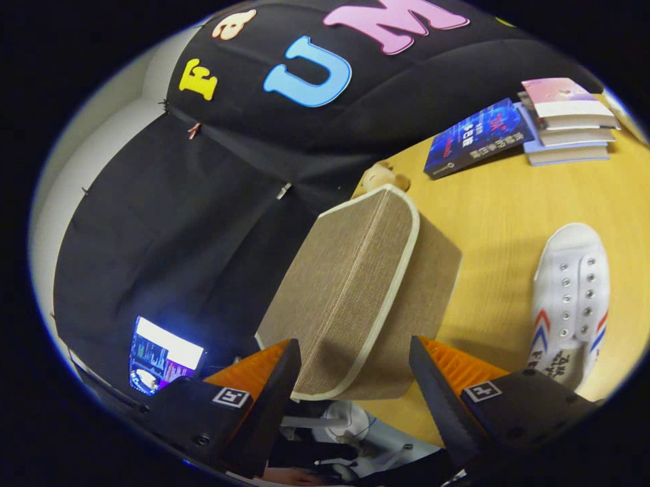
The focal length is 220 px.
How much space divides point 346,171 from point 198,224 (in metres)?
0.772

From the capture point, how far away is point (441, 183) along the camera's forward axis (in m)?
0.432

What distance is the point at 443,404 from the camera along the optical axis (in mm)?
58

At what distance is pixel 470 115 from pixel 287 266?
41.57 inches

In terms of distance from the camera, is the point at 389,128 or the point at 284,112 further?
the point at 284,112

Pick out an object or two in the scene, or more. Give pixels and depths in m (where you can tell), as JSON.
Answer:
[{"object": "shoe", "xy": [568, 296]}, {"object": "blue book", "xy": [477, 136], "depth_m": 0.307}]

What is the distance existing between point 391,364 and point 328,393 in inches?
3.31

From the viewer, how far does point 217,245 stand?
0.973 meters

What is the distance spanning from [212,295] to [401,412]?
3.174 ft

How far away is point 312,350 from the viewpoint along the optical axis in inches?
6.88

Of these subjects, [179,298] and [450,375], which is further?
[179,298]

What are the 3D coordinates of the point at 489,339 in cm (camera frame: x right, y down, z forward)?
(18.2, 12.5, 17.8)

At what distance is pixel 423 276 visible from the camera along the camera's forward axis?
9.50 inches

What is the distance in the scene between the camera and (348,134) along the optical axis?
791mm

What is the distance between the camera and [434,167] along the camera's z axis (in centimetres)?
42.1

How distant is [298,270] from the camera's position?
1.121 ft

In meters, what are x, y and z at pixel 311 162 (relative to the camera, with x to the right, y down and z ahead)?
(-0.075, -0.455, 1.028)

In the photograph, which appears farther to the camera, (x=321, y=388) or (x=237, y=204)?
(x=237, y=204)
